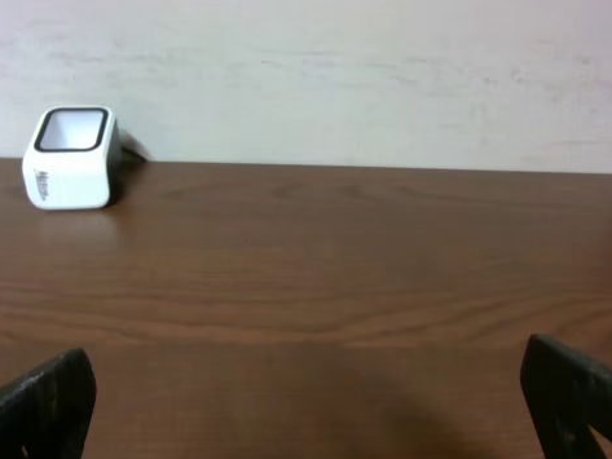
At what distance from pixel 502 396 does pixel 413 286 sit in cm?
12.0

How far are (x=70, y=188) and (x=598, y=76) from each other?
657 mm

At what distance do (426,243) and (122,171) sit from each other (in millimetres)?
404

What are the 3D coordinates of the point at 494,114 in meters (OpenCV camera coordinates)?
(0.253, -0.155, 0.565)

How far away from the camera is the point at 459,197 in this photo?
0.532 m

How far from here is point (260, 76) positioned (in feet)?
1.758

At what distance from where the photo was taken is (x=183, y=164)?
586mm

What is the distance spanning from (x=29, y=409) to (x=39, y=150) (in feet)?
1.512

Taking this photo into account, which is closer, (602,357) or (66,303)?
(602,357)

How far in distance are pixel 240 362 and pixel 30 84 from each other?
48.5 cm

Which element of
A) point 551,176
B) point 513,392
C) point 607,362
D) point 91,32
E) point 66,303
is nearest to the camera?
point 513,392

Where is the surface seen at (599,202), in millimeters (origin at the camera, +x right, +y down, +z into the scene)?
(374, -35, 536)

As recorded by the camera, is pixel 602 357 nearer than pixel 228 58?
Yes

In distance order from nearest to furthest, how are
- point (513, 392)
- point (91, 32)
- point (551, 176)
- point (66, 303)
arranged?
point (513, 392) → point (66, 303) → point (91, 32) → point (551, 176)

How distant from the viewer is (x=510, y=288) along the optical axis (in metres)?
0.380

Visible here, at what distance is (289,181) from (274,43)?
0.172 metres

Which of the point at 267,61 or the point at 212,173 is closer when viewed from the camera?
the point at 267,61

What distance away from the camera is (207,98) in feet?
1.801

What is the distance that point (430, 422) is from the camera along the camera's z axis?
26.4 cm

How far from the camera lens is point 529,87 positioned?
21.55 inches

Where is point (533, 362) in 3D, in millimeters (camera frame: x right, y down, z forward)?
(49, 29, 91)

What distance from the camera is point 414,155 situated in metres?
0.593

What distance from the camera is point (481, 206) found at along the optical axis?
1.684 feet
